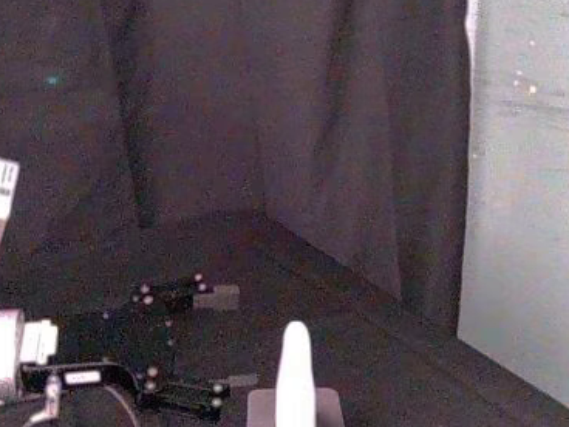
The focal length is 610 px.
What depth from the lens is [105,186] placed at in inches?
33.27

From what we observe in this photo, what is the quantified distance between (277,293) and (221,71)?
13.11 inches

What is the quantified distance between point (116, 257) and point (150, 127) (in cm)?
18.7

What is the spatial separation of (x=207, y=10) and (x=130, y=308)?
19.91 inches

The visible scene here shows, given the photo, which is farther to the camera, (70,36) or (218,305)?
(70,36)

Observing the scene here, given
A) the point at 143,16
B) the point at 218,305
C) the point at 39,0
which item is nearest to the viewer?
the point at 218,305

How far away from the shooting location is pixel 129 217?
0.884 metres

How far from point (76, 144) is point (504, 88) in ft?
1.948

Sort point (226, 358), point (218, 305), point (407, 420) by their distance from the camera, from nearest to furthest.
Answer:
point (218, 305) → point (407, 420) → point (226, 358)

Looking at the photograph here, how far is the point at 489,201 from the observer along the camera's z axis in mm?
927

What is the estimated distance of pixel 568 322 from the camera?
0.861 metres

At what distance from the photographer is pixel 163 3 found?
0.776m

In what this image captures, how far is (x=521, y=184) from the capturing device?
871mm

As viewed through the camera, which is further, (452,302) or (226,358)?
(452,302)

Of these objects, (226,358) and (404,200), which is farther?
(404,200)

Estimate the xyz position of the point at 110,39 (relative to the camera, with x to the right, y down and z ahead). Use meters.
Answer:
(-0.225, -0.225, 0.765)

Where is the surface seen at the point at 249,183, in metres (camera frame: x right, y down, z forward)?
(-0.055, -0.047, 0.942)

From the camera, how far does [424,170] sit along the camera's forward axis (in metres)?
0.928

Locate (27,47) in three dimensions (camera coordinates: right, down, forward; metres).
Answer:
(-0.317, -0.205, 0.722)

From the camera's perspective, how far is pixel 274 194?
95.0cm

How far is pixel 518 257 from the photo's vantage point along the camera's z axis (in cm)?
90.7

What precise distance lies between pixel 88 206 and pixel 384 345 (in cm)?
46.5

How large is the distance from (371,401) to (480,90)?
538mm
